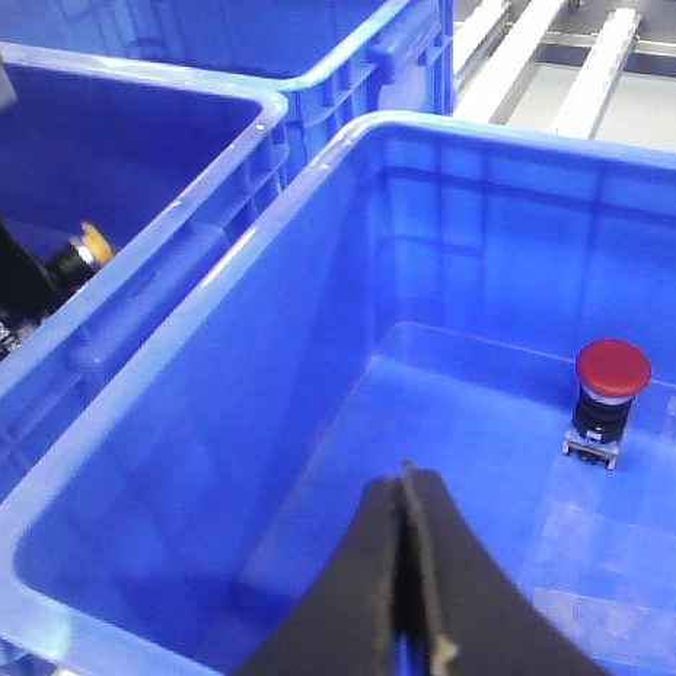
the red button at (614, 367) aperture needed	4 centimetres.
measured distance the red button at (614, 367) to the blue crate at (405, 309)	17 centimetres.
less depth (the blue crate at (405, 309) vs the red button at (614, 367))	The red button.
